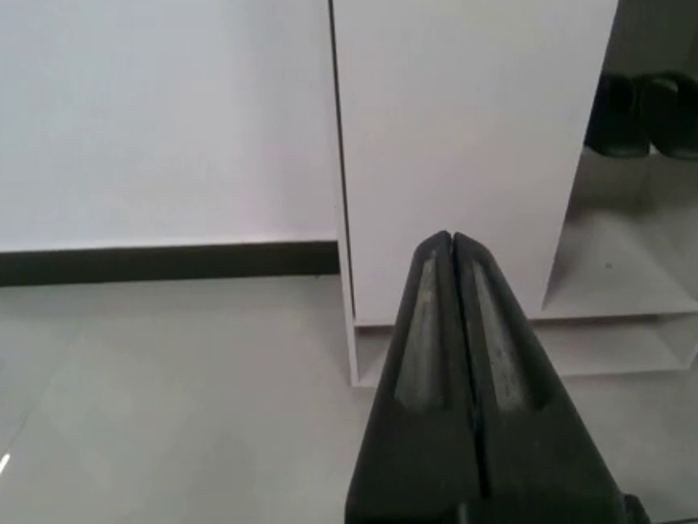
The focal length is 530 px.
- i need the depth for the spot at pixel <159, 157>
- Around 57.4 cm.
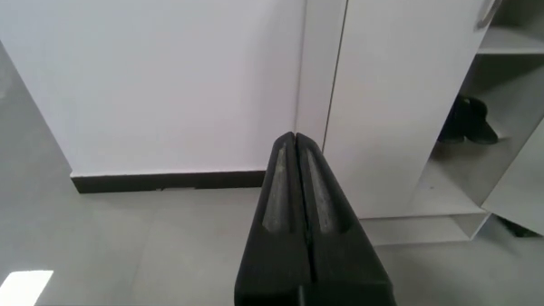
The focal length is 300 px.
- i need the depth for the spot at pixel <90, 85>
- Around 53.0 cm.
